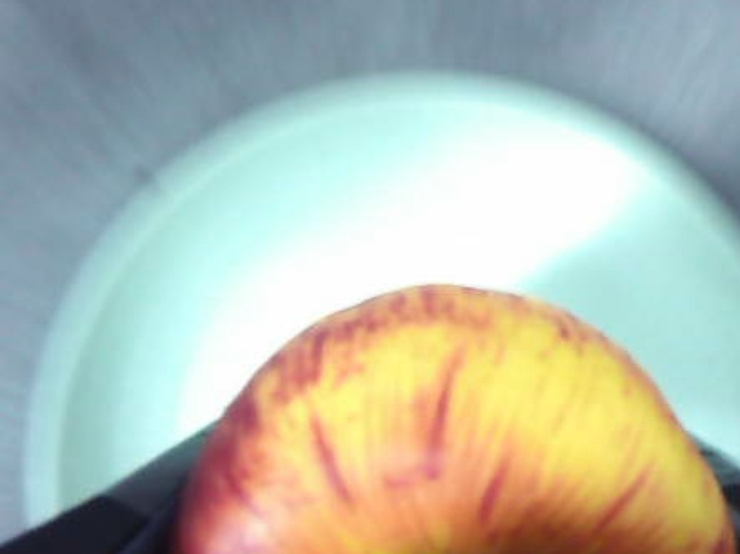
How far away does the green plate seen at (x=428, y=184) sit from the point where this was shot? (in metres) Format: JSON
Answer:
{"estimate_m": 0.216}
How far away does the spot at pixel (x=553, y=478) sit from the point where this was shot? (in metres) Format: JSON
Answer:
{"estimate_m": 0.076}
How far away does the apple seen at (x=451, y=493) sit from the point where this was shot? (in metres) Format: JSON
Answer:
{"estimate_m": 0.076}
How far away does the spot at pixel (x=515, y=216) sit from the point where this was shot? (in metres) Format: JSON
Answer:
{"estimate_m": 0.213}
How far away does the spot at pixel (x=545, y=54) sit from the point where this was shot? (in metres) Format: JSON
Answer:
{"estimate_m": 0.224}
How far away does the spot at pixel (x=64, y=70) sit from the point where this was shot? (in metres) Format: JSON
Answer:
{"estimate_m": 0.239}
